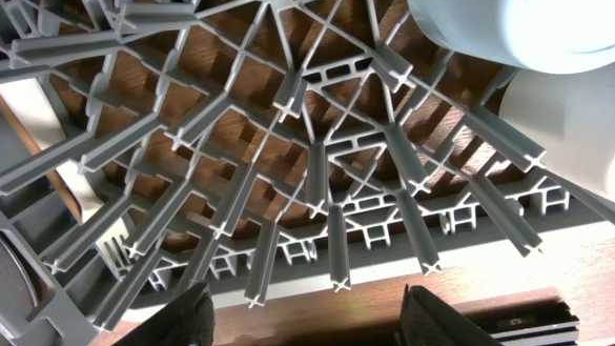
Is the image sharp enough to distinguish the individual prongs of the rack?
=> Yes, the prongs are clearly distinguishable.
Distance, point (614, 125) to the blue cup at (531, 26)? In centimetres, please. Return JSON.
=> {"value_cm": 7.6}
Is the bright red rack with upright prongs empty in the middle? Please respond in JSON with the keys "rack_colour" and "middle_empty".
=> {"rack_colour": "grey, not bright red", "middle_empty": true}
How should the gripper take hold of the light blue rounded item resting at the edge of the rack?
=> Grip its rim gently and lift clear of the prongs.
